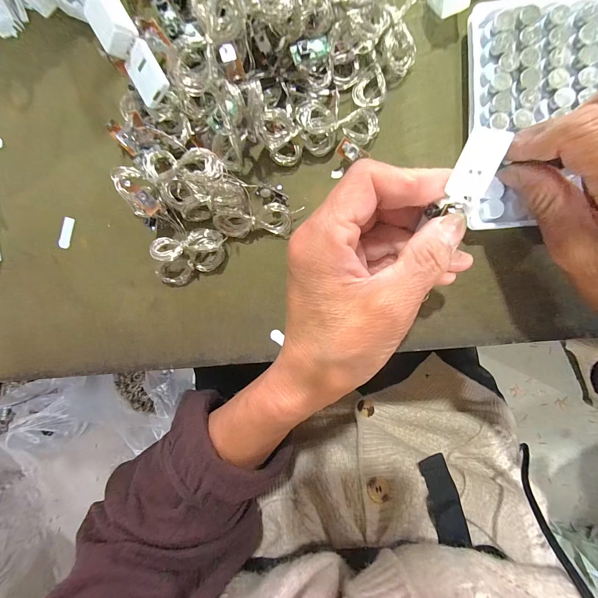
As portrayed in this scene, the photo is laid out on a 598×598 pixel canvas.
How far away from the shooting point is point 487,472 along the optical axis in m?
0.312

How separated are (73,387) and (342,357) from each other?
0.772m

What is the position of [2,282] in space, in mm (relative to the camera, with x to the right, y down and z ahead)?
(-224, -13, 211)

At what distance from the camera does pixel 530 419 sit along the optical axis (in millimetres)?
899

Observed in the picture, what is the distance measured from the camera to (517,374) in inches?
34.83

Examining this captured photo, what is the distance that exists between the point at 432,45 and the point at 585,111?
107mm

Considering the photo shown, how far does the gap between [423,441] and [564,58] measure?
0.338 metres

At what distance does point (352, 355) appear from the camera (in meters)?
0.128

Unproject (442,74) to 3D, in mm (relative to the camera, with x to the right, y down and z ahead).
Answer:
(93, -145, 180)

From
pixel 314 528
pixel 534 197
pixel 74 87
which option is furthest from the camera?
pixel 314 528

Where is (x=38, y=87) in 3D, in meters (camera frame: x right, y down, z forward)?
(-0.185, -0.150, 0.198)

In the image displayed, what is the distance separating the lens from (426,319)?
193 mm

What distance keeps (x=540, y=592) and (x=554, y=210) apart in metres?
0.220

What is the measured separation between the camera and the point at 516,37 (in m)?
0.163

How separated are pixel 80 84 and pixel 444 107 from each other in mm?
250

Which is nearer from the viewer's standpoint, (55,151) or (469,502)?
(55,151)

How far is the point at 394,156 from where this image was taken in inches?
7.32

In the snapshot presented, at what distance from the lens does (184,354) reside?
20.7 centimetres

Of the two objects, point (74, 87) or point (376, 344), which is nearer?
point (376, 344)

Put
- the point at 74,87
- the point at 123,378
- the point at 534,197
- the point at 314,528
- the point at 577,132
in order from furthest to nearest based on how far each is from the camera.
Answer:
the point at 123,378 > the point at 314,528 > the point at 74,87 > the point at 534,197 > the point at 577,132

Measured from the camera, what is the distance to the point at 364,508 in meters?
0.251

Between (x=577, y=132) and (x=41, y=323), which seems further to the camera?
(x=41, y=323)

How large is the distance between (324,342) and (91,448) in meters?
1.243
